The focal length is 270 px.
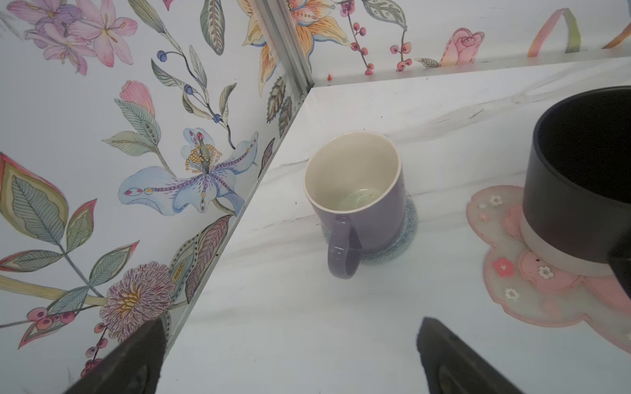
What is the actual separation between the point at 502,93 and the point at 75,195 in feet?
1.619

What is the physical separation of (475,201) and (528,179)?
0.079 metres

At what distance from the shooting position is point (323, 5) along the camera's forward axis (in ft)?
1.393

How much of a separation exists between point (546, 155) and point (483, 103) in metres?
0.165

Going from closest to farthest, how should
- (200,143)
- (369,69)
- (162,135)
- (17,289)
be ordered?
(17,289), (162,135), (200,143), (369,69)

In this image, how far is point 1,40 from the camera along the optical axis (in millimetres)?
188

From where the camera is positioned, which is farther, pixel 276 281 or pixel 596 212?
pixel 276 281

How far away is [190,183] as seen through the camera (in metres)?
0.362

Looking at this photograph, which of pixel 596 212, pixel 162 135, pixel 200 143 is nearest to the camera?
pixel 596 212

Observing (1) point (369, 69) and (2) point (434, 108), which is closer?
(2) point (434, 108)

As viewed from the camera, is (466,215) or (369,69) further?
(369,69)

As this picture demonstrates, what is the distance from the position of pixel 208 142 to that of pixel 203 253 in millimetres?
157

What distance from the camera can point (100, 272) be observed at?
276 millimetres

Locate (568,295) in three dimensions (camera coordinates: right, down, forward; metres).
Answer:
(0.186, 0.068, 0.219)

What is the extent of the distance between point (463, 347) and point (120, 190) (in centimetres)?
33.4

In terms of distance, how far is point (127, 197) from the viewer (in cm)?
29.1

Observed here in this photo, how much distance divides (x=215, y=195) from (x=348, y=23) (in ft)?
1.110

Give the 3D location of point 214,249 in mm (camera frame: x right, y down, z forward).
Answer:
(-162, 78, 413)

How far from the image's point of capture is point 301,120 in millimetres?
453

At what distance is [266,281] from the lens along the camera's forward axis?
1.000ft

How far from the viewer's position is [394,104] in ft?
1.303

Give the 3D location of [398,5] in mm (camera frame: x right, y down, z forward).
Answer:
(119, -263, 391)

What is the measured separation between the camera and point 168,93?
31.5 centimetres
